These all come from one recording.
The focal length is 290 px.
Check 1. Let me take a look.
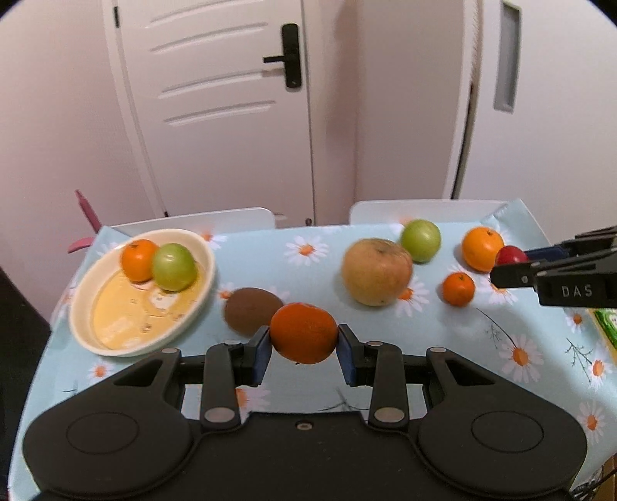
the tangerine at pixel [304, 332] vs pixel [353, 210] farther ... Pixel [353, 210].
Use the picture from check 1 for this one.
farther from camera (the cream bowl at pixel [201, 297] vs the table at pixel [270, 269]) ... The table.
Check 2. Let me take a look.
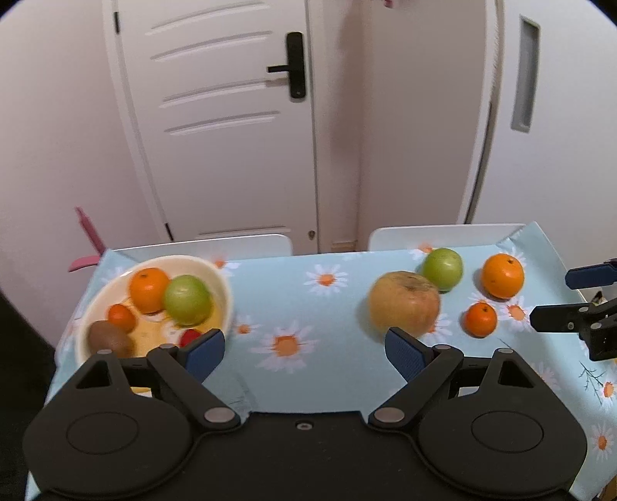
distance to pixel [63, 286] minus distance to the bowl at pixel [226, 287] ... 14 inches.
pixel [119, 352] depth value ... 9 inches.
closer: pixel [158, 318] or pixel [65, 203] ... Pixel [158, 318].
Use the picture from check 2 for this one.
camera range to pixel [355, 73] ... 36 inches.
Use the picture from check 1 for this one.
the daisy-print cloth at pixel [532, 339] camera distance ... 9 inches.
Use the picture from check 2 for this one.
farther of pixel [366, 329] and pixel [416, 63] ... Pixel [416, 63].
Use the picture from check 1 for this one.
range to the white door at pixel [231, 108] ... 40 inches.
